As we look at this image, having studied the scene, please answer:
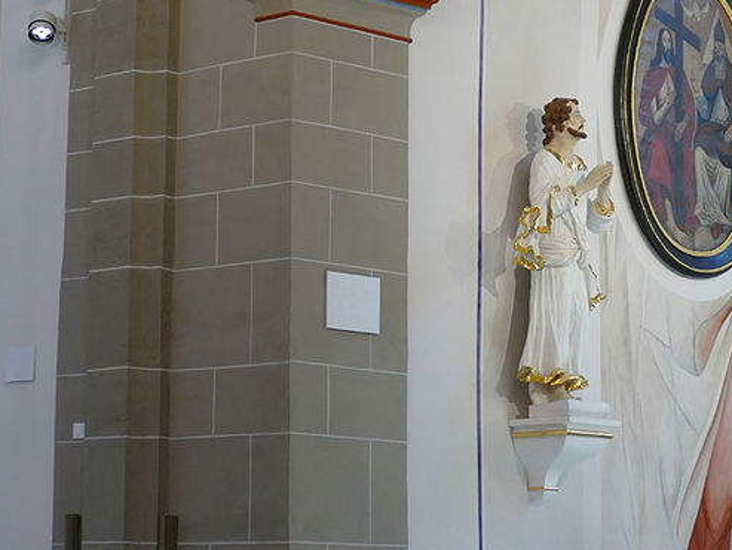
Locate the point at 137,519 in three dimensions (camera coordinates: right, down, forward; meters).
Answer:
(-0.82, 0.88, 7.66)

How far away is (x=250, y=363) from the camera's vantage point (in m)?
7.54

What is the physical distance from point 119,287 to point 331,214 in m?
0.83

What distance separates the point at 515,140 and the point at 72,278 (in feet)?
6.11

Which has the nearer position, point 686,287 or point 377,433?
point 377,433

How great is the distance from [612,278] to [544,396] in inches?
36.3

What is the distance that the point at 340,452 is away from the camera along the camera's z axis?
757 cm

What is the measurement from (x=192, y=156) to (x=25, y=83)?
1.27 m

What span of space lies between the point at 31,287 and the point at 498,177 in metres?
1.94

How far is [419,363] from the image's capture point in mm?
8038

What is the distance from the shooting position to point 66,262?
8425 millimetres

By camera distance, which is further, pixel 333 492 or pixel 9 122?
pixel 9 122

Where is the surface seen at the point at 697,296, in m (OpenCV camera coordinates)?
(1.49, 0.10, 9.54)

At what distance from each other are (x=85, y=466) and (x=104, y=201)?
98 centimetres

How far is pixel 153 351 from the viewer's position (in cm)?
776

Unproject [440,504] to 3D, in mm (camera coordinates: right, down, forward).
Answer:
(281, 867, 8041)

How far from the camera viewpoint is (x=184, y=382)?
773 centimetres

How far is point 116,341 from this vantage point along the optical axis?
25.4 feet

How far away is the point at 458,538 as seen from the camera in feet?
26.5

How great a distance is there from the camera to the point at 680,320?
943cm
